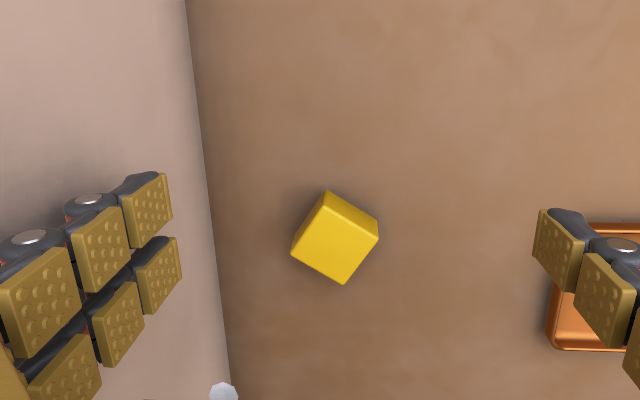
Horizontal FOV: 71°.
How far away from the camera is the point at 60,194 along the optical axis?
0.148 meters

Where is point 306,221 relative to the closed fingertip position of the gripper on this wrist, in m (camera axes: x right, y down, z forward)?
(-0.019, 0.003, 0.116)

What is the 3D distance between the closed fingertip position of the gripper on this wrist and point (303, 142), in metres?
0.120

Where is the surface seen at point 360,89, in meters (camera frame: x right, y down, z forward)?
(0.024, -0.064, 0.263)

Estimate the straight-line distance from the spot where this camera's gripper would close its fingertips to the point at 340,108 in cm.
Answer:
11.9

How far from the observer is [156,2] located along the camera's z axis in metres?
0.217

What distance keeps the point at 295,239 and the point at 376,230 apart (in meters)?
0.051

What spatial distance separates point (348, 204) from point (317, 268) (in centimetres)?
4.5

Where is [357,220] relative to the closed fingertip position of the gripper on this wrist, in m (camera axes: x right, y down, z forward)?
(0.012, 0.002, 0.103)

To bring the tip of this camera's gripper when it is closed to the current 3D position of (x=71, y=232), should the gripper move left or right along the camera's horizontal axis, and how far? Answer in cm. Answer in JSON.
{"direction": "left", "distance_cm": 7.7}

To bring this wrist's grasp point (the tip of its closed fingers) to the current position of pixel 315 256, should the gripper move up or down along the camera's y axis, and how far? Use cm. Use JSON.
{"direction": "down", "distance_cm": 2.4}

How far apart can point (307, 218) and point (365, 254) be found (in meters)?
0.044

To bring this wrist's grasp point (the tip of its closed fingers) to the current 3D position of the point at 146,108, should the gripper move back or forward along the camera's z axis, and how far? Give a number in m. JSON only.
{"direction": "forward", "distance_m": 0.039}

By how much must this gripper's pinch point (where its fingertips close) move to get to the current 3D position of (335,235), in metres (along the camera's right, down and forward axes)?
(-0.002, 0.011, 0.100)

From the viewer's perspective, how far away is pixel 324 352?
0.336 m

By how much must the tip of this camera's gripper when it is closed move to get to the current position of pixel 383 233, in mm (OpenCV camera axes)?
(31, 11, 128)

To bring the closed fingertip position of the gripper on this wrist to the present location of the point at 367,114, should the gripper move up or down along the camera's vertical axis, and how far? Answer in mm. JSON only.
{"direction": "up", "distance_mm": 61}

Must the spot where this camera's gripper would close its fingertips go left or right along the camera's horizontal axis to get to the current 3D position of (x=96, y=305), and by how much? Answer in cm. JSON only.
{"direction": "left", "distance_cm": 7.6}

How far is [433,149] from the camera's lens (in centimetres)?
27.3

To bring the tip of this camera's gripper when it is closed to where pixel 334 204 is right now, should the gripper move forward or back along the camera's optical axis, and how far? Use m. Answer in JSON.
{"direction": "forward", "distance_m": 0.104}
